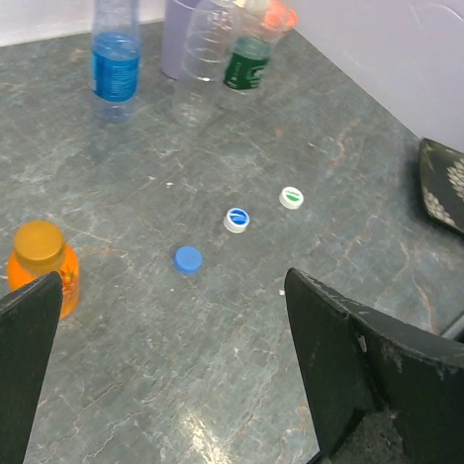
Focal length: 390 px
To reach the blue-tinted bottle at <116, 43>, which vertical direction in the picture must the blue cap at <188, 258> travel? up
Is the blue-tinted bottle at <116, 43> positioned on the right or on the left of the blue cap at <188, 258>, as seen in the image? left
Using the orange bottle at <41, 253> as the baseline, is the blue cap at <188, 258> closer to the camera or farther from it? farther
